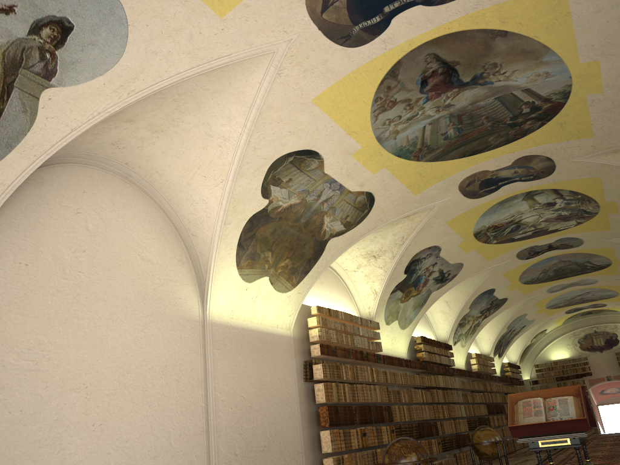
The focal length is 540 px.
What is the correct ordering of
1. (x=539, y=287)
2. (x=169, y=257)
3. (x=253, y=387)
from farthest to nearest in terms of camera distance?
(x=539, y=287), (x=253, y=387), (x=169, y=257)

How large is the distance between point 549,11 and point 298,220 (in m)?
6.30

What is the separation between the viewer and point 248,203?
10712 mm

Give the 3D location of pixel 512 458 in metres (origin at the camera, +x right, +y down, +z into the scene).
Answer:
(8.47, 8.98, 22.44)

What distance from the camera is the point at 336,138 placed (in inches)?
420

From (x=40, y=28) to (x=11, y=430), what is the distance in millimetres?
5089

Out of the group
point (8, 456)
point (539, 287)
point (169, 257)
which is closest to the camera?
point (8, 456)

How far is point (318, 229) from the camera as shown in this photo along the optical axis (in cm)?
1278

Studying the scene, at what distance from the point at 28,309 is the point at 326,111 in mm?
5932

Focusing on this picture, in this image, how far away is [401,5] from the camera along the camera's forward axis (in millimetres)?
8031

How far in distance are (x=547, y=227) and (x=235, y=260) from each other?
39.3 ft

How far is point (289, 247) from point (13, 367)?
6.46 metres

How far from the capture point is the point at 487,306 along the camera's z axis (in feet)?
82.6

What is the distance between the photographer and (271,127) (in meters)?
9.65

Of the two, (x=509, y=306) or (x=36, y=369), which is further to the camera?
(x=509, y=306)

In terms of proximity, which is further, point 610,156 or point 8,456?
point 610,156

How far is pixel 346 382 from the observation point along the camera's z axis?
15293mm

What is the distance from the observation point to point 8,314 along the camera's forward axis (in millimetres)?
7340

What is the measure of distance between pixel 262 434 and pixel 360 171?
19.9ft

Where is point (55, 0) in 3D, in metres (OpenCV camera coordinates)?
(-3.02, -2.88, 6.36)

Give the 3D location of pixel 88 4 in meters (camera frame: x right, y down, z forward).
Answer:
(-2.72, -2.92, 6.58)

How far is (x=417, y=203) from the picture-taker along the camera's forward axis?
14.3m

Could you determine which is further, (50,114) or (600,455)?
(600,455)
